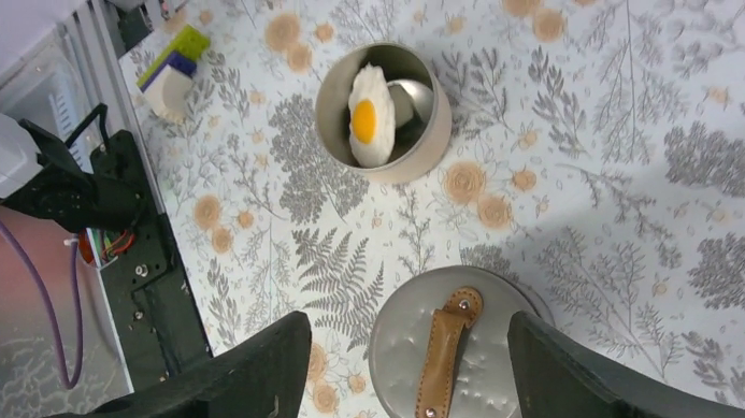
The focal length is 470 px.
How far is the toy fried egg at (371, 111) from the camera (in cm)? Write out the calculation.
Physical size ≈ 9.0 cm
Opposite edges: (370, 64), (373, 166)
Apparent size = √((373 - 370)² + (166 - 64)²) = 102 px
Distance = focal length × physical size / apparent size = 470 × 9.0 / 102 = 41.5 cm
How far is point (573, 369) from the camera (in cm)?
9.3
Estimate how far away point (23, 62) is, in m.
0.670
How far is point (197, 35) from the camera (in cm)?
53.8
